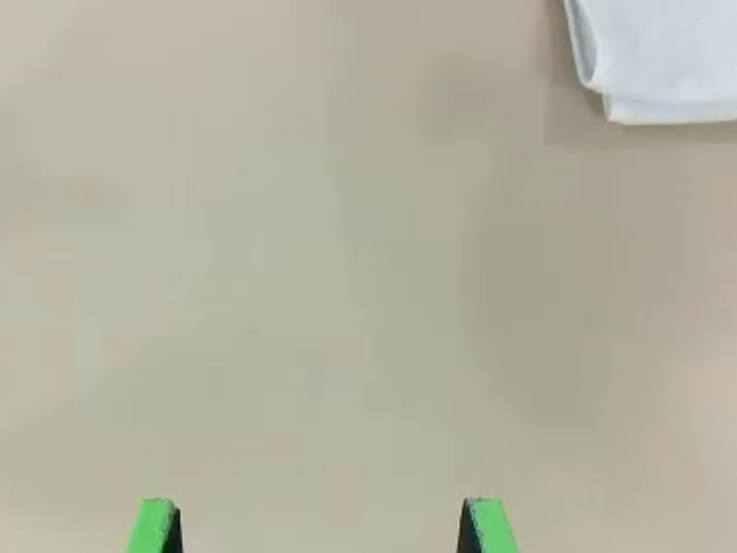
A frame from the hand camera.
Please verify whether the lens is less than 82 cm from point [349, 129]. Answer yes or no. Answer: Yes.
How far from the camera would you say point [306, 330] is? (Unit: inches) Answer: 17.4 in.
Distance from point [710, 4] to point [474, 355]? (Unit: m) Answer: 0.277 m.
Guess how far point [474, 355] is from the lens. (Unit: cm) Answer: 43.3 cm.
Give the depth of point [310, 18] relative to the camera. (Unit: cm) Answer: 44.4 cm.
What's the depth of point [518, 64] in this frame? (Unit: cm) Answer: 43.2 cm.
